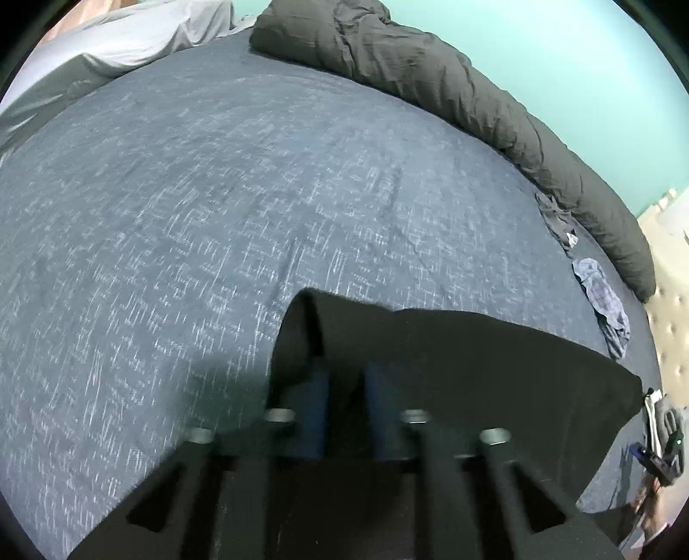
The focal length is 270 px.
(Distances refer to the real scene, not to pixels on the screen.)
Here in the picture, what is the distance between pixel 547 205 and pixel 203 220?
2.241 feet

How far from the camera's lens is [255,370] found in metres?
0.147

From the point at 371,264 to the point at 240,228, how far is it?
10.9 centimetres

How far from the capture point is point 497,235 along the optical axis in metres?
0.320

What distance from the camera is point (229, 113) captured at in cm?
26.1

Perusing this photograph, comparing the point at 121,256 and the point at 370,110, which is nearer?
the point at 121,256

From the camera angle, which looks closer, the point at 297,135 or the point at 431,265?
the point at 431,265

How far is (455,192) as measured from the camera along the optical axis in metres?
0.332

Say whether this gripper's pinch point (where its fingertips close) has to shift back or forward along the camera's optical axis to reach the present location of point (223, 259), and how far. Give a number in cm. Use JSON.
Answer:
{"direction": "forward", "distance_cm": 4.2}

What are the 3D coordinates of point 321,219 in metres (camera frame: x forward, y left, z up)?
(0.223, 0.020, 0.065)

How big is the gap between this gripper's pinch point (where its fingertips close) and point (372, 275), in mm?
99

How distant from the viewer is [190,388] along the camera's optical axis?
0.414 feet

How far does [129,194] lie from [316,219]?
17.5 cm

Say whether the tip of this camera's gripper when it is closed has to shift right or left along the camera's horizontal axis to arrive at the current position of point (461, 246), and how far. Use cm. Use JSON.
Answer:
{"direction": "right", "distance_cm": 13.0}

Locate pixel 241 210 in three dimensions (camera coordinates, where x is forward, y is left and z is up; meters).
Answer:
(0.198, 0.084, 0.069)

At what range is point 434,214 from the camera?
0.286m

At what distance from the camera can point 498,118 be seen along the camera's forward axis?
0.437 metres

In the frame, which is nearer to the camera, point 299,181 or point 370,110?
point 299,181

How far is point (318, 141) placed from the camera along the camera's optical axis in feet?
0.932

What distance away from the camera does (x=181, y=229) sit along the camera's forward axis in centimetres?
17.0

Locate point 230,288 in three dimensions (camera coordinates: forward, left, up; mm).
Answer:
(165, 75, 4)

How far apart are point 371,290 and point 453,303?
0.274ft

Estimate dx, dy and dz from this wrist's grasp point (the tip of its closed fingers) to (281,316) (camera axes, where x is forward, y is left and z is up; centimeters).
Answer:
(3.9, 4.1, 2.1)

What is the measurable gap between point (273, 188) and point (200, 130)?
139 mm

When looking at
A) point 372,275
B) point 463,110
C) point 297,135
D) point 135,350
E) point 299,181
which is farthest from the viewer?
point 463,110

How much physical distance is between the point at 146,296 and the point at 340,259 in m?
0.146

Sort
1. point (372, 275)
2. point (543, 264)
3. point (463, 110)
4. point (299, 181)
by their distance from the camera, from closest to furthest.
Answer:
point (372, 275)
point (299, 181)
point (543, 264)
point (463, 110)
